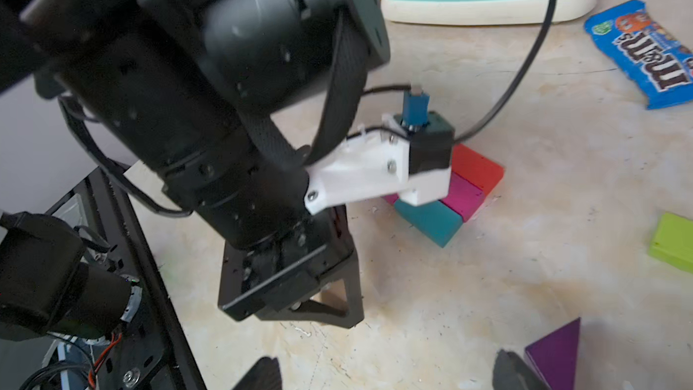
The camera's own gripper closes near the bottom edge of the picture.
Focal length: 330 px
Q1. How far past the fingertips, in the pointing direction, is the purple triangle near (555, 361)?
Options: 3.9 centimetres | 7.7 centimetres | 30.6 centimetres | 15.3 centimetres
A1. 7.7 centimetres

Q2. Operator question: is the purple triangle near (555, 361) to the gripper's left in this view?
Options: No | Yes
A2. No

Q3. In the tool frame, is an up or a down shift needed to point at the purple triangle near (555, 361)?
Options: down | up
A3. down

